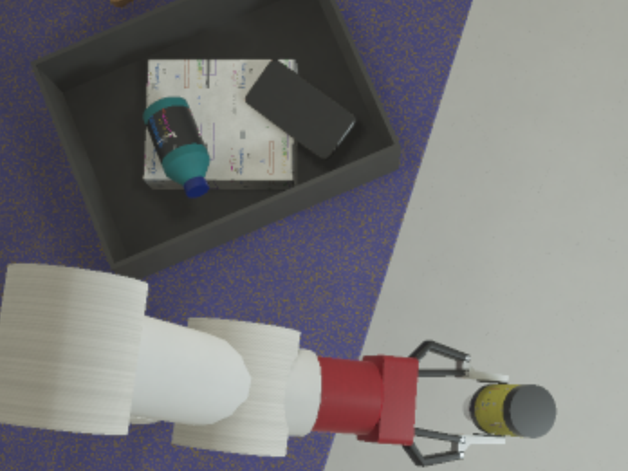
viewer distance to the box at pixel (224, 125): 1.37 m
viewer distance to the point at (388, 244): 1.40 m
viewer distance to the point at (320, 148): 1.33 m
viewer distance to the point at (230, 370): 0.88 m
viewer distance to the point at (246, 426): 0.90 m
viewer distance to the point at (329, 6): 1.37 m
